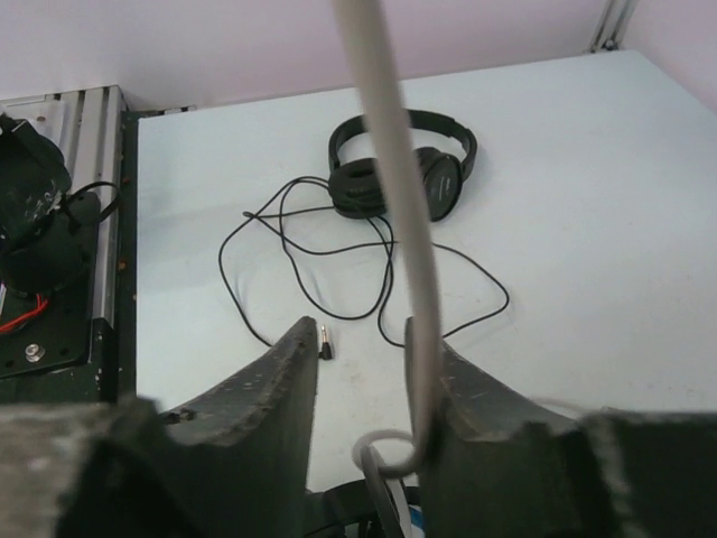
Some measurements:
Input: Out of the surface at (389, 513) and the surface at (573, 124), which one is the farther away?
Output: The surface at (573, 124).
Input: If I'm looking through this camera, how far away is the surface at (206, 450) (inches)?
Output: About 1.8 inches.
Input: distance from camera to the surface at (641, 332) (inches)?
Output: About 16.0 inches.
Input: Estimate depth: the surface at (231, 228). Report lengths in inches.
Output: About 18.8 inches.
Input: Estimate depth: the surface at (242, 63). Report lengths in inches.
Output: About 25.6 inches.
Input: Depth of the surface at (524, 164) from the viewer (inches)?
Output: About 21.2 inches.
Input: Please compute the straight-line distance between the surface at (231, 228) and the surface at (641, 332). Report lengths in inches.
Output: About 15.1 inches.
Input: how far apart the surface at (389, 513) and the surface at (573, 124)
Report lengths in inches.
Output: About 20.1 inches.
